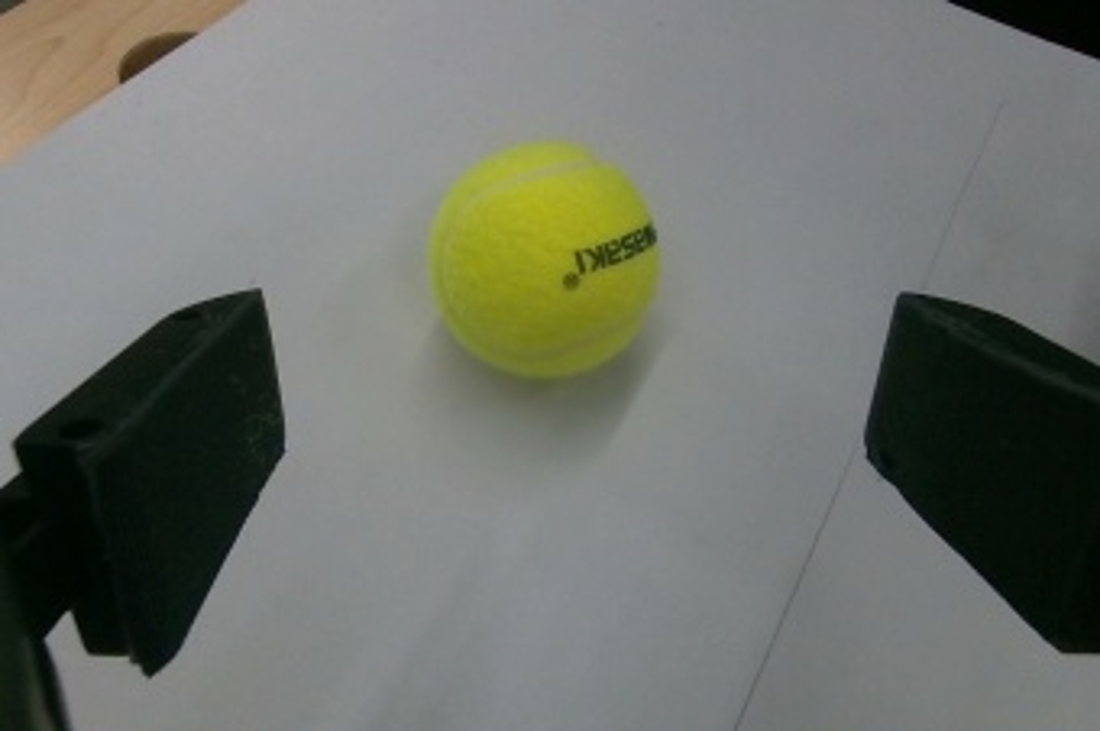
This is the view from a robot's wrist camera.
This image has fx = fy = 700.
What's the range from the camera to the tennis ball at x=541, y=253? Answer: Roughly 0.175 metres.
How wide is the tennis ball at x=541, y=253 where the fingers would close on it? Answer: Roughly 0.063 metres.
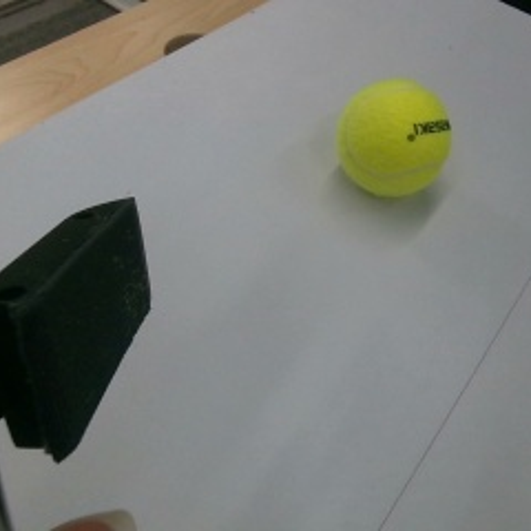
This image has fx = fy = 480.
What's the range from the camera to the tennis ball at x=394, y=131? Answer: Roughly 0.252 metres.
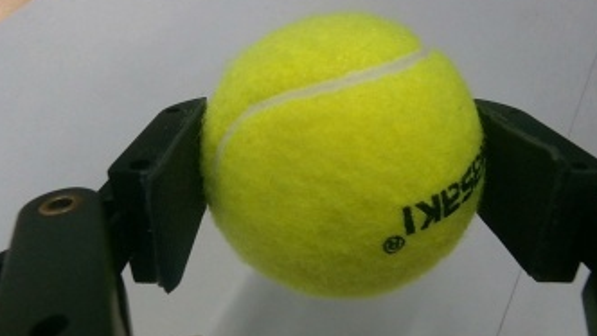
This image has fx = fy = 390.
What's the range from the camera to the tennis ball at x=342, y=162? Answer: Roughly 0.078 metres.
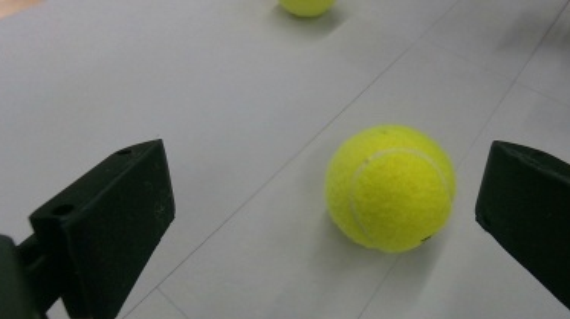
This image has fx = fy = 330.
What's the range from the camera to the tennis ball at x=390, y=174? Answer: Roughly 0.147 metres.
